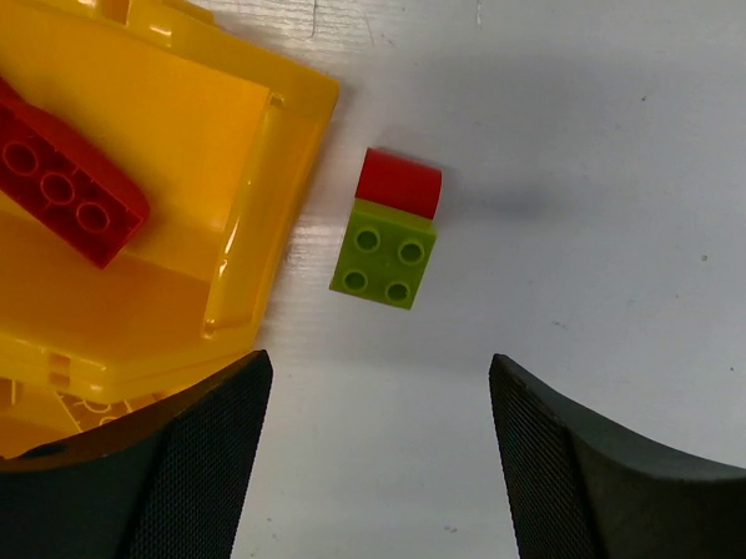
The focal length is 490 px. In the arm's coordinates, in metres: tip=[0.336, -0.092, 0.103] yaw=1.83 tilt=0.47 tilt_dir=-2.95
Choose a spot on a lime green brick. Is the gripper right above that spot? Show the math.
Lime green brick: at (387, 248)
Going straight down, the gripper lands at: (379, 309)
Gap right in the image ~ 0.003 m
Gap up in the image ~ 0.023 m
Image right, in the arm's axes = (cos(yaw), sin(yaw)) = (cos(1.83), sin(1.83)) = (-0.256, 0.967)
Image up, in the arm's axes = (-sin(yaw), cos(yaw)) = (-0.967, -0.256)
Move = gap right * image right + gap up * image up = 0.003 * (-0.256, 0.967) + 0.023 * (-0.967, -0.256) = (-0.023, -0.003) m
Target = tip + move = (0.336, -0.092) + (-0.023, -0.003) = (0.313, -0.095) m
Length of the move = sqrt((-0.023)**2 + (-0.003)**2) = 0.023 m
Lined up (within 0.02 m)? 0.023 >= 0.02, so no
